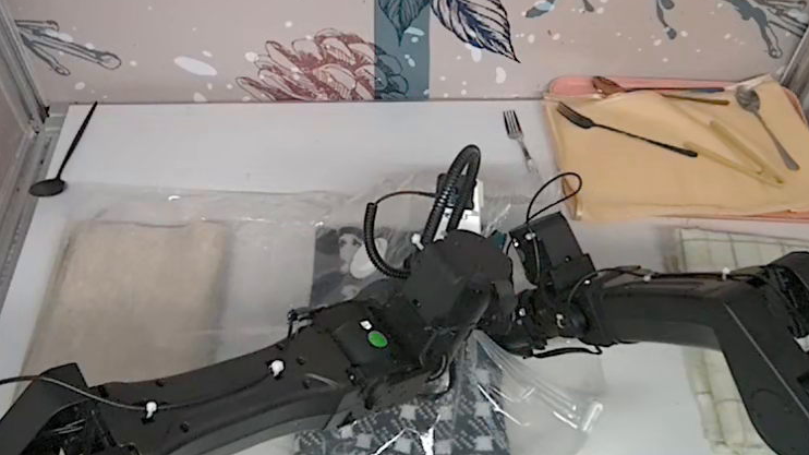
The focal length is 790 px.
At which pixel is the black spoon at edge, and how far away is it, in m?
(52, 187), 1.141 m
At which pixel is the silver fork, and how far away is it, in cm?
(512, 126), 120.5 cm
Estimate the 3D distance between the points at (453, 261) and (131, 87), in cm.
82.0
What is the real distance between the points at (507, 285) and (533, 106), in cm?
66.8
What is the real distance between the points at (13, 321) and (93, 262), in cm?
12.4
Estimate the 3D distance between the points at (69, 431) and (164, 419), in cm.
6.0
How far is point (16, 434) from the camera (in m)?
0.464
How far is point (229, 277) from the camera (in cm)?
103.2
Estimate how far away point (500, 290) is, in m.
0.611
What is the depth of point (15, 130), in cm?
126.5
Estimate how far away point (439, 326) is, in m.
0.621
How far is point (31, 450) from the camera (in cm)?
45.4
